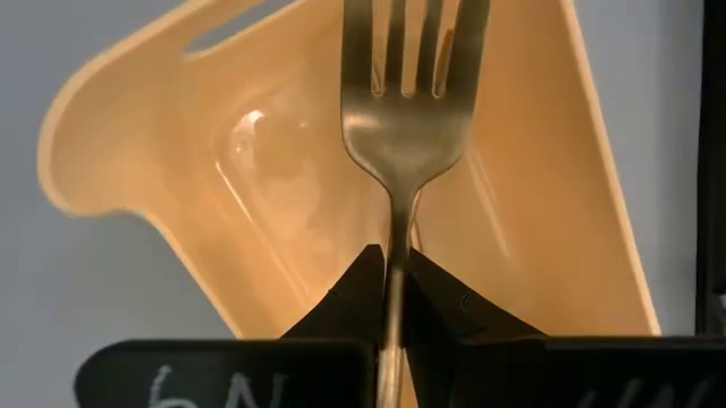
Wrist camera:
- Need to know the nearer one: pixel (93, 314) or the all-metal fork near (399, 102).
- The all-metal fork near (399, 102).
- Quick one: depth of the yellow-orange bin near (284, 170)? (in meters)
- 0.177 meters.
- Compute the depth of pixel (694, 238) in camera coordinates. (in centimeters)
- 20.0 centimeters.
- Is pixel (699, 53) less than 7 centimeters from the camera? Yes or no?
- No.
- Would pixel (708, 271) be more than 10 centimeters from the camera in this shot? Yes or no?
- Yes.
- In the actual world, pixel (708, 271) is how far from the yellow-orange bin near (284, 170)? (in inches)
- 9.2 inches.
